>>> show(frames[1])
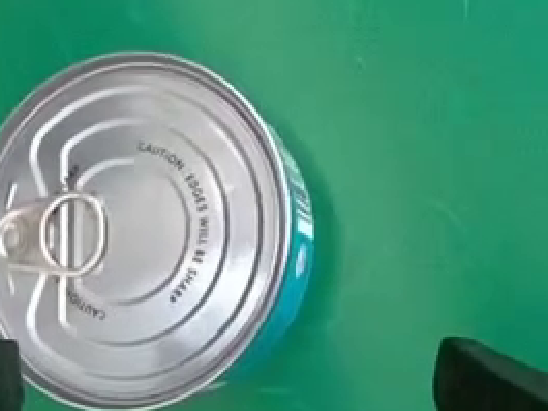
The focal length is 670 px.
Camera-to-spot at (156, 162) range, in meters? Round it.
0.16
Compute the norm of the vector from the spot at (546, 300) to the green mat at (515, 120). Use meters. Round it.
0.04
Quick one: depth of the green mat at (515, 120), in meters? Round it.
0.17
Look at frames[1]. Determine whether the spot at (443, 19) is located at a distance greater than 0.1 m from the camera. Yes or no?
Yes
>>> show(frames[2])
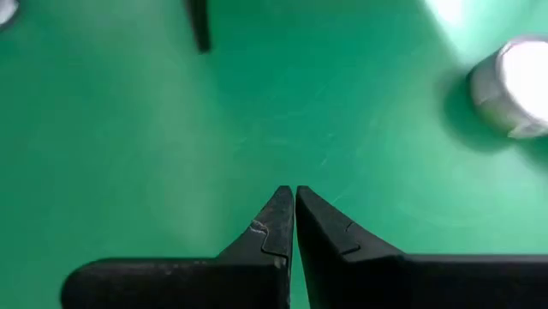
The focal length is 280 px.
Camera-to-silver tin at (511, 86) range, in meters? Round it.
0.23
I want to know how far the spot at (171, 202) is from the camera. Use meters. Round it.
0.19
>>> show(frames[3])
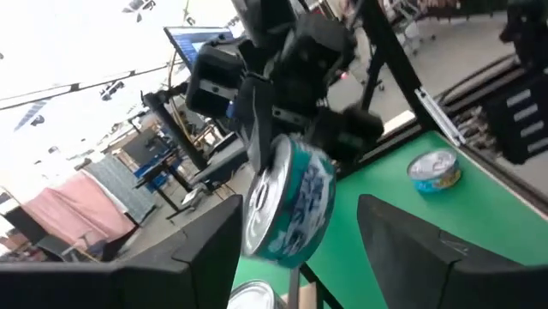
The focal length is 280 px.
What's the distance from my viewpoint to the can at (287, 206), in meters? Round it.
0.15
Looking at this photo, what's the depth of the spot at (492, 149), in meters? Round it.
0.66
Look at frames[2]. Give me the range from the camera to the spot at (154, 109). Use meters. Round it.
0.21
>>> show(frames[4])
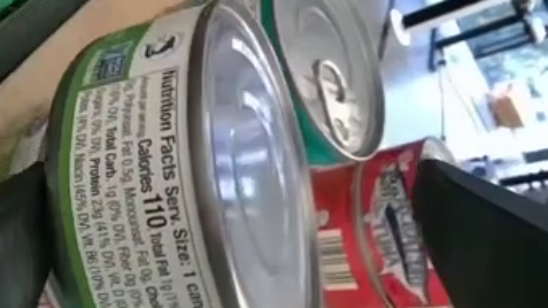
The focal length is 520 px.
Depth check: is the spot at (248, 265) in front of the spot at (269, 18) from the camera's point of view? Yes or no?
Yes
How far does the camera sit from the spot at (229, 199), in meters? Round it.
0.10
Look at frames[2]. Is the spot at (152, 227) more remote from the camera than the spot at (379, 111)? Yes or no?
No
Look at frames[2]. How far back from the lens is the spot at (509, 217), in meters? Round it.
0.23
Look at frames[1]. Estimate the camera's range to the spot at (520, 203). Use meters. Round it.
0.17
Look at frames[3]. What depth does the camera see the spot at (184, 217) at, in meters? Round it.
4.57
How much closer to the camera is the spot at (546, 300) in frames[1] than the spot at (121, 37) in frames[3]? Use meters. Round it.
3.54
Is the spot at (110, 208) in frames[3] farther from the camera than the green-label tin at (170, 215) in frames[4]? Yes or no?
Yes
